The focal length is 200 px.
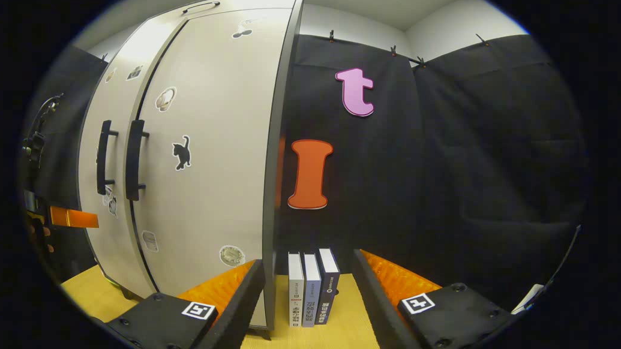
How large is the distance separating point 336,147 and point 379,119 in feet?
0.901

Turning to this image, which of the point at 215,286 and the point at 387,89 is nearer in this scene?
the point at 215,286

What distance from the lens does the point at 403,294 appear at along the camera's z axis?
0.074m

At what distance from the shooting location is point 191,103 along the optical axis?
0.239 m

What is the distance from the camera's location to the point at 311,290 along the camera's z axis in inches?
16.43

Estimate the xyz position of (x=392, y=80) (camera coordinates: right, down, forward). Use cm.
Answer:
(44.4, -56.7, 84.4)

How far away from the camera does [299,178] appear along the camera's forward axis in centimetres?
80.3

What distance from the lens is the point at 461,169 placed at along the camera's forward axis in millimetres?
641

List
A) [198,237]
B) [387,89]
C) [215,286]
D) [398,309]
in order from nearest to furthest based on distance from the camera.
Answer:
[398,309], [215,286], [198,237], [387,89]

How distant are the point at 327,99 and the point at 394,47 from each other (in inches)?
27.57

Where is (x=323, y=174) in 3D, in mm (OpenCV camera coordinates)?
(57, 1, 825)

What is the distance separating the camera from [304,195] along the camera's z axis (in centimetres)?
81.0

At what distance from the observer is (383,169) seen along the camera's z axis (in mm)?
845

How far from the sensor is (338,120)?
32.42 inches

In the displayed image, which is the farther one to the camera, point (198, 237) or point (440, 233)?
point (440, 233)

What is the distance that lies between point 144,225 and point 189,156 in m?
0.174

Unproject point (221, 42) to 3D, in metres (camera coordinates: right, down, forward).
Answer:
(-0.157, -0.274, 0.239)

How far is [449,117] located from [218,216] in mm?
984

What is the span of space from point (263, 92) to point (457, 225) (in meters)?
0.889

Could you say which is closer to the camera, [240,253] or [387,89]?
[240,253]

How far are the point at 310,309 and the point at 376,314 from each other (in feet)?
1.688

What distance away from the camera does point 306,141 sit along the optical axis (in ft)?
2.614

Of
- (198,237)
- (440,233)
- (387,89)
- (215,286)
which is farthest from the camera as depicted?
(387,89)
